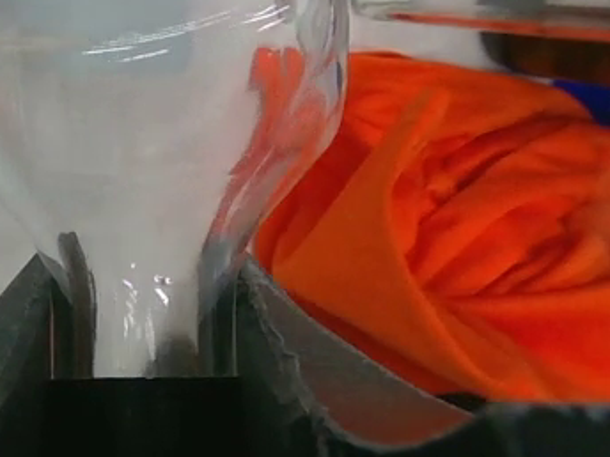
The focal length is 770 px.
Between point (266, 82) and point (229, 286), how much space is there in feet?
0.107

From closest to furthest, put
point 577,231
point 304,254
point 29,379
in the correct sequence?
point 29,379 < point 304,254 < point 577,231

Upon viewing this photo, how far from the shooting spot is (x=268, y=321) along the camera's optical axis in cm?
10.6

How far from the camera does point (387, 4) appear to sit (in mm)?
317

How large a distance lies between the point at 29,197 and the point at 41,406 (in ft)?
0.107

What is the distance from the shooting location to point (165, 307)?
0.118 metres

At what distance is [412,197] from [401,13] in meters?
0.078

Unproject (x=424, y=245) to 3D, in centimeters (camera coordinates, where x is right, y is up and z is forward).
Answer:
(4.9, -0.7, 34.2)

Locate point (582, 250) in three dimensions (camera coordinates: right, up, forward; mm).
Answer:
(122, -9, 376)

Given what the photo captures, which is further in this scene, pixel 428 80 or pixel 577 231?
pixel 577 231

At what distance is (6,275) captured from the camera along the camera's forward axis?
0.786 feet

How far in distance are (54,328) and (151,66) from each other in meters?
0.043

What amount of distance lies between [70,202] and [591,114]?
0.383 meters

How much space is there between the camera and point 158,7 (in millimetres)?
110

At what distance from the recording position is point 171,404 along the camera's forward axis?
104mm

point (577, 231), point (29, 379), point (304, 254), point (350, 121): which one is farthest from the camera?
point (577, 231)

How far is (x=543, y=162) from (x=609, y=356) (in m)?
0.090

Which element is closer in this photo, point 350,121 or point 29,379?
point 29,379

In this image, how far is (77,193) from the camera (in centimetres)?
11.4

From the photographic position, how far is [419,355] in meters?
0.262

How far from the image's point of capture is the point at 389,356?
0.275 m

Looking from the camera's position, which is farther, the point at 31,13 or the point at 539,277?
the point at 539,277

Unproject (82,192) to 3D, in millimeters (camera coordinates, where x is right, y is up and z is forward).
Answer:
(-34, 5, 114)
